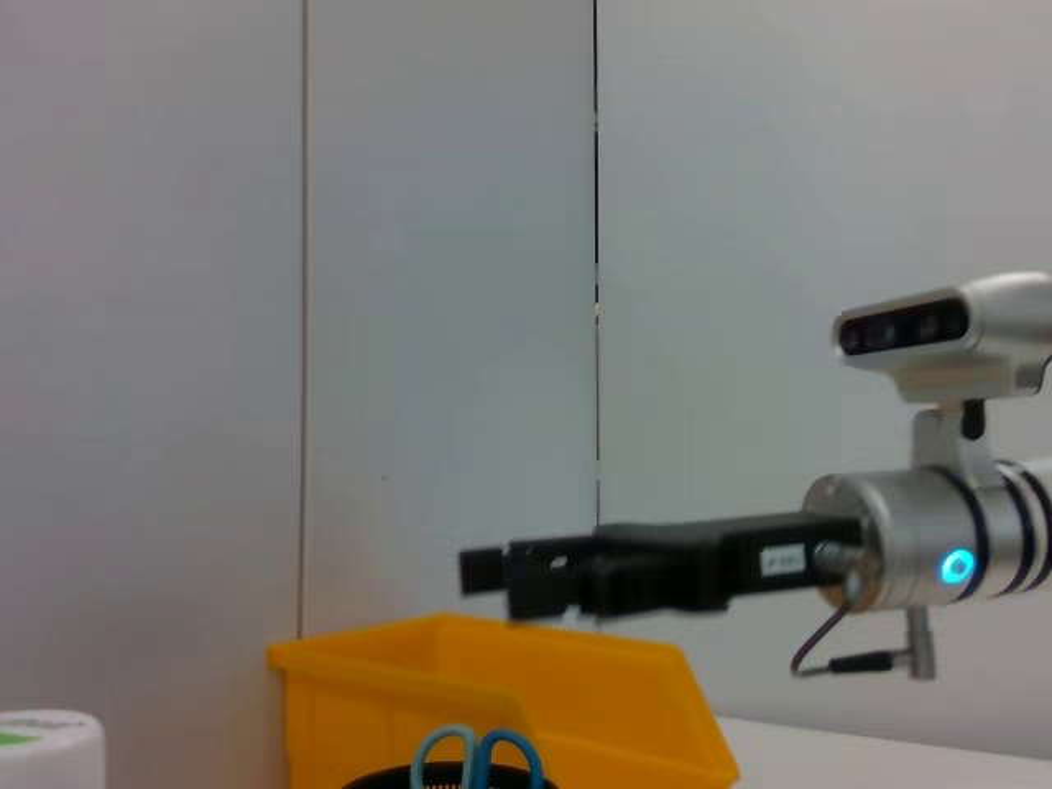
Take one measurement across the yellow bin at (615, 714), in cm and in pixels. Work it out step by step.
True size ≈ 22.5 cm
Opposite edges: (286, 701), (704, 701)
Size in the image = 704 - 286 = 418 px
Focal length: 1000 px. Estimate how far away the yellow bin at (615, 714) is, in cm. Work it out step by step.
Depth = focal length × true size / size in the image = 1000 × 22.5 / 418 = 53.8 cm
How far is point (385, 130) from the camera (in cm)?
66.5
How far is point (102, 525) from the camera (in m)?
0.470
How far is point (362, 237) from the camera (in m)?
0.640
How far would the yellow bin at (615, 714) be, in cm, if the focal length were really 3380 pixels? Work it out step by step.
Depth = focal length × true size / size in the image = 3380 × 22.5 / 418 = 181.9 cm
